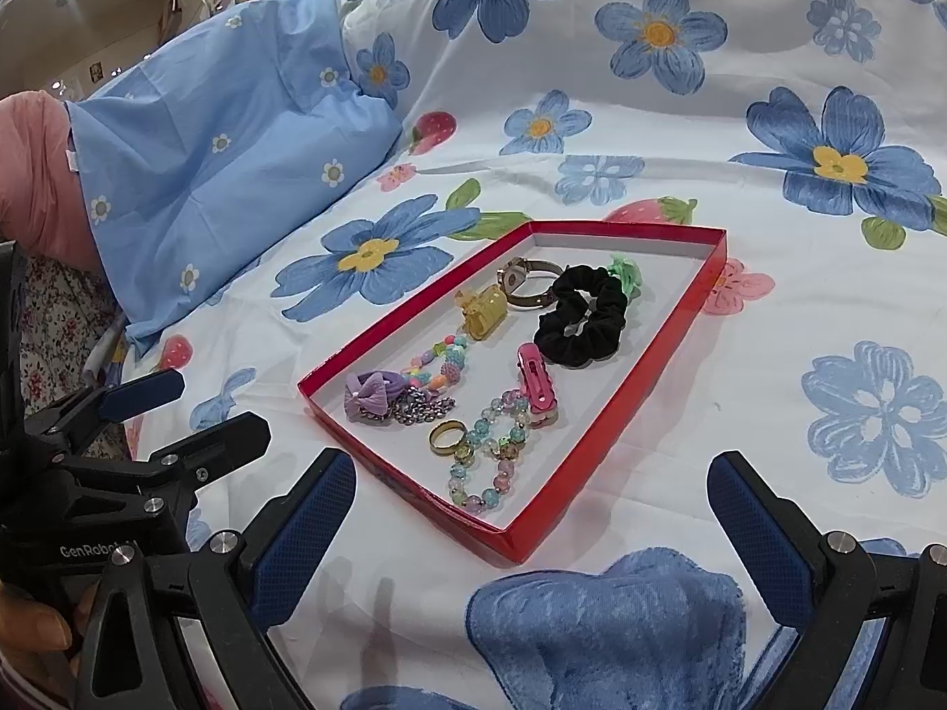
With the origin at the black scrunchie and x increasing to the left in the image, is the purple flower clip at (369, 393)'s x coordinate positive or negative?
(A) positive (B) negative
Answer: A
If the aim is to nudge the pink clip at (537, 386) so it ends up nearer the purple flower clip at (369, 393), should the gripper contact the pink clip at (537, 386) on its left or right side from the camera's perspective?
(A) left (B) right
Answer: B
